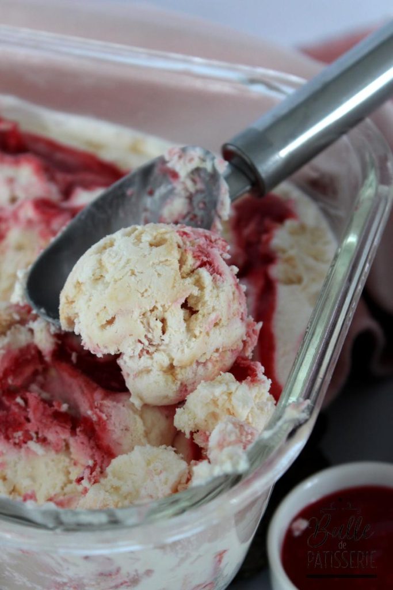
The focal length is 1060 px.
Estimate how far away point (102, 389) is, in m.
0.305
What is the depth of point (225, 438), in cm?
26.7
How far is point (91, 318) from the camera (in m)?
0.291
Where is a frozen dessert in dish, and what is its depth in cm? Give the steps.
Location: (159, 309)
Endpoints: (77, 263), (247, 354)
Size in pixels = √((247 − 77)² + (354 − 263)²) = 193 px
Real size ≈ 5.3 cm
Depth = focal length × real size / size in pixels = 1060 × 5.3 / 193 = 29.1 cm
